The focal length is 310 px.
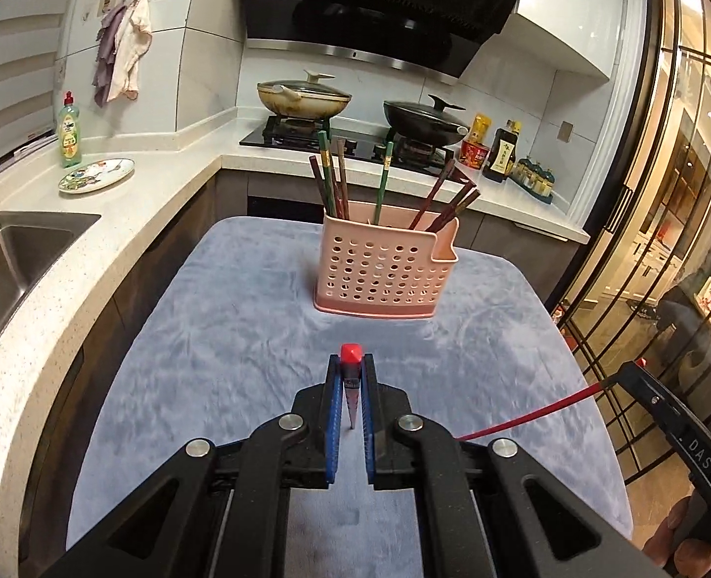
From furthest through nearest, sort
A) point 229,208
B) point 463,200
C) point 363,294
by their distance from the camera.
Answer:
point 229,208
point 363,294
point 463,200

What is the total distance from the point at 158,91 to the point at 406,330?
32.77 inches

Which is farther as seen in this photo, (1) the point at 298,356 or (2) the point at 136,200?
(2) the point at 136,200

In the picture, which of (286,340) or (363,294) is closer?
(286,340)

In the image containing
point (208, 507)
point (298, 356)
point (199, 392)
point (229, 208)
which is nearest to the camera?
point (208, 507)

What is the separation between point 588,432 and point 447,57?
1.27 m

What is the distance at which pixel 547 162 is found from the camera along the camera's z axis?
115.6 centimetres

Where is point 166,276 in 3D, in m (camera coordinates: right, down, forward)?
(-0.374, -0.024, 0.520)

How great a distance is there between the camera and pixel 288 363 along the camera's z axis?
34.5cm

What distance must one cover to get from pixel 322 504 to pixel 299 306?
10.45 inches

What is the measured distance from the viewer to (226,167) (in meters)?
0.71

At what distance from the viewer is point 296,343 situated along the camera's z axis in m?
0.37

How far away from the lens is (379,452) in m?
0.07

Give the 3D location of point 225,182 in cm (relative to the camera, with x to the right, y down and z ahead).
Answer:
(-35.7, -29.1, 74.8)

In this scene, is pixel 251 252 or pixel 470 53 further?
pixel 470 53

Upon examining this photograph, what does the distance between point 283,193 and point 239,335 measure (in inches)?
21.19

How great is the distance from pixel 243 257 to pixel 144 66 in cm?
64.8

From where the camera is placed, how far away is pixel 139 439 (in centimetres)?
22.3

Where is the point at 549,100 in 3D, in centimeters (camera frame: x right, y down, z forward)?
(98.3, -94.3, 108.0)

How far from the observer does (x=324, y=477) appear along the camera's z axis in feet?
0.21

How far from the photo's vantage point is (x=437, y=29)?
78.8cm

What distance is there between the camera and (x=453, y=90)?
1.10m

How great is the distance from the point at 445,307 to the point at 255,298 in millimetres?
296
